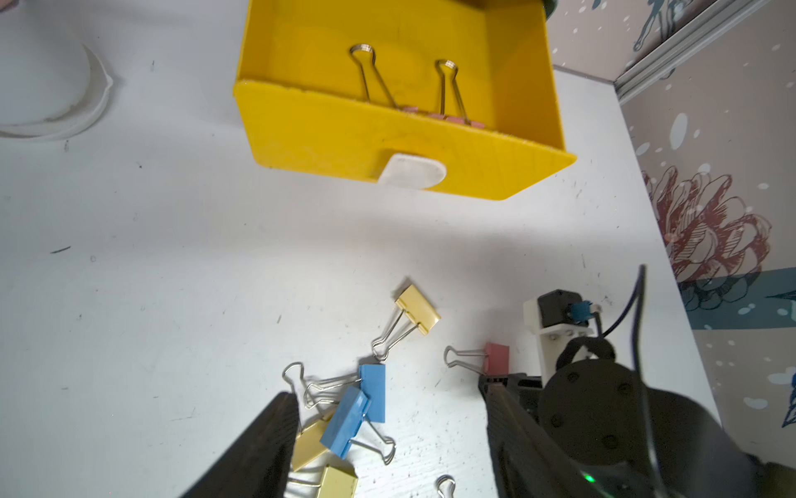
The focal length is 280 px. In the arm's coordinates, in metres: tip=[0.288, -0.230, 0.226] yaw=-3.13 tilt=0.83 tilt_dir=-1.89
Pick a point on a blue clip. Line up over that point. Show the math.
Blue clip: at (341, 431)
Going straight down, the gripper lands at: (323, 357)
Offset right in the picture ≈ 0.016 m
Offset up in the picture ≈ -0.056 m
Picture right, in the arm's axes = (cos(yaw), sin(yaw)) = (cos(-3.13), sin(-3.13)) = (-1.000, -0.012)
Picture up, in the arm's axes = (-sin(yaw), cos(yaw)) = (0.012, -1.000)
Move = offset right · picture right + offset up · picture up = 0.016 · (-1.000, -0.012) + (-0.056) · (0.012, -1.000) = (-0.017, 0.056) m
Target = tip + move = (0.288, -0.230) + (-0.017, 0.056) = (0.271, -0.174) m
Distance to move = √((-0.017)² + 0.056²) = 0.059 m
Lined up already (within 0.02 m)? 0.059 ≥ 0.02, so no
